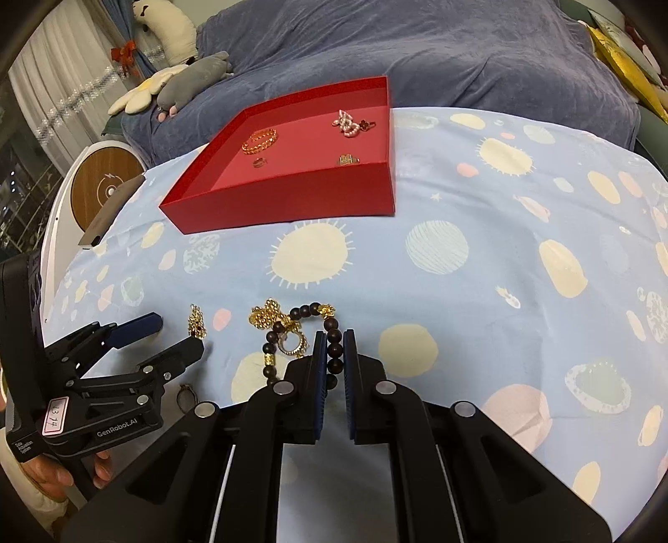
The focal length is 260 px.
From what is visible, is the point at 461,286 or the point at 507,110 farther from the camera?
the point at 507,110

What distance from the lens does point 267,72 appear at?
777 millimetres

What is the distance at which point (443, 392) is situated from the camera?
121 mm

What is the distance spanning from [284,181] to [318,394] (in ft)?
0.501

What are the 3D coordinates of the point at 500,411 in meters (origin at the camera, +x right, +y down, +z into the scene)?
(0.091, 0.077, 0.104)

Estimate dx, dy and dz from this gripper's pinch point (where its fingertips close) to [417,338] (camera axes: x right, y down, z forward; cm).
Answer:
(4.8, 0.3, 1.3)

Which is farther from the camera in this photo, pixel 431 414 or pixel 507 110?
pixel 507 110

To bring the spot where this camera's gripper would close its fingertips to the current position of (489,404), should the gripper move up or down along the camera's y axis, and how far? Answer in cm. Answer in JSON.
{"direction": "down", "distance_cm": 3.7}

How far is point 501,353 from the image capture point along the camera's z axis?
12.1 centimetres

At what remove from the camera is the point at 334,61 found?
61.4cm

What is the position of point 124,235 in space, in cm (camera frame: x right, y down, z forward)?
(-35.7, -6.1, 32.6)

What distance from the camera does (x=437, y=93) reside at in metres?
0.559

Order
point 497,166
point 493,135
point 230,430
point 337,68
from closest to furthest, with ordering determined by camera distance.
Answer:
point 230,430, point 497,166, point 493,135, point 337,68

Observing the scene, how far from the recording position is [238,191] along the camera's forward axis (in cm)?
19.6

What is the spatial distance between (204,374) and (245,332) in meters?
0.047

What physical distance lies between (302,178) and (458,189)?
13.2 cm

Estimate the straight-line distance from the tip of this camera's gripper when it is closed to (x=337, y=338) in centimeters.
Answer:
1.3

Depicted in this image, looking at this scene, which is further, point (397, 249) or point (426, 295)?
point (397, 249)

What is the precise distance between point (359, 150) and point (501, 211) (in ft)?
0.531

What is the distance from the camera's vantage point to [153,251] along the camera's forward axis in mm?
269

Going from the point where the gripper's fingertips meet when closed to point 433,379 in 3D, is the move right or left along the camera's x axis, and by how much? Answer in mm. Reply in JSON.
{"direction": "right", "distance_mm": 54}

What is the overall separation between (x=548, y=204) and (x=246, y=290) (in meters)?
0.272

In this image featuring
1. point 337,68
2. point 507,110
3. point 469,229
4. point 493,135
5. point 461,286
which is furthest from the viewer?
point 337,68

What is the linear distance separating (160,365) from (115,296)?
221 mm

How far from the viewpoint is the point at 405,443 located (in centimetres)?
5.3

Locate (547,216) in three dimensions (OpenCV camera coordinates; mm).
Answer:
(179, -46, 157)

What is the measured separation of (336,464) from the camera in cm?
11.2
